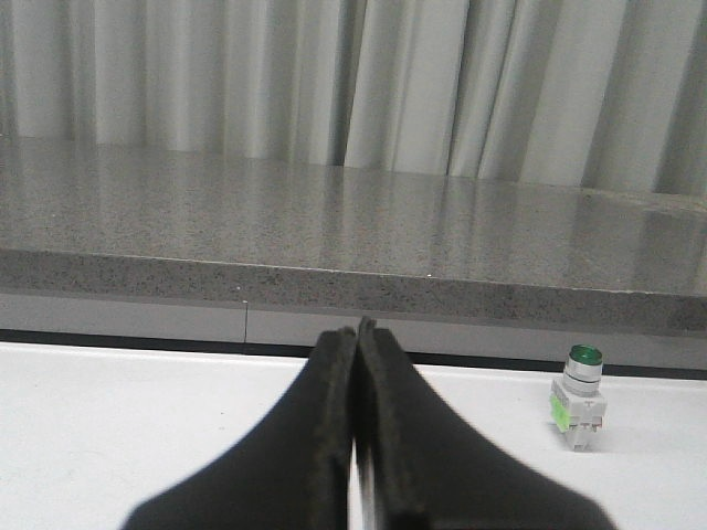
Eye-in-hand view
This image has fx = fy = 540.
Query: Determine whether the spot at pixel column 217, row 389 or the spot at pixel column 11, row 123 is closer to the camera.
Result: The spot at pixel column 217, row 389
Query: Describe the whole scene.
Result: A dark gripper reaches in from the bottom of the view over a plain white surface, with a small white and green device standing to its right. Behind it is a raised grey speckled slab with a smooth top, and pale grey vertical folds or panels, like a curtain, fill the background.
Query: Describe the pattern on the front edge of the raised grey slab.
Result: Fine, stone-like speckles
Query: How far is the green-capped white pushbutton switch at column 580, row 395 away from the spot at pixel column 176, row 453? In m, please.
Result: About 0.310 m
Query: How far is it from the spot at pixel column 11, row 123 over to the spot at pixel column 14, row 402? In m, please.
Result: About 0.853 m
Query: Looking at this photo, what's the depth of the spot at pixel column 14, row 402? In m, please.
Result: About 0.434 m
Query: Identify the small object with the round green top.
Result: A pushbutton switch
